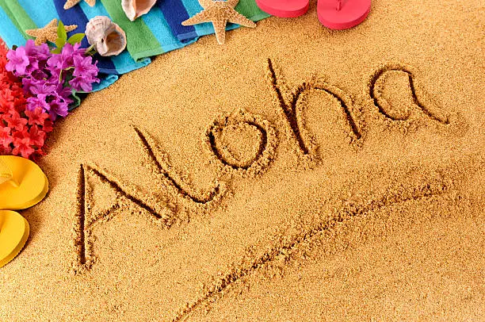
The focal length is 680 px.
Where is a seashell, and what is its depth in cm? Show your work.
Position in the image: (105, 36)
Opposite edges: (89, 21), (122, 51)
Size in the image = sqrt((122 - 89)^2 + (51 - 21)^2) = 45 px
True size: about 7.9 cm
Depth = focal length * true size / size in the image = 680 * 7.9 / 45 = 119.4 cm
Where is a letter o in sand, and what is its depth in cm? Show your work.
Position in the image: (228, 155)
Opposite edges: (204, 133), (274, 152)
Size in the image = sqrt((274 - 204)^2 + (152 - 133)^2) = 73 px
True size: about 12.0 cm
Depth = focal length * true size / size in the image = 680 * 12.0 / 73 = 111.8 cm
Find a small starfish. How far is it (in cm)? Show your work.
Position in the image: (47, 32)
Opposite edges: (28, 35), (76, 24)
Size in the image = sqrt((76 - 28)^2 + (35 - 24)^2) = 49 px
True size: about 8.8 cm
Depth = focal length * true size / size in the image = 680 * 8.8 / 49 = 122.1 cm
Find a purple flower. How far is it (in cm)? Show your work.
Position in the image: (84, 74)
Opposite edges: (83, 90), (85, 57)
Size in the image = sqrt((85 - 83)^2 + (90 - 57)^2) = 33 px
True size: about 5.8 cm
Depth = focal length * true size / size in the image = 680 * 5.8 / 33 = 119.5 cm
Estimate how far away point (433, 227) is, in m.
1.027
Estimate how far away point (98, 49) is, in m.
1.205
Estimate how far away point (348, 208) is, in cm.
104.8
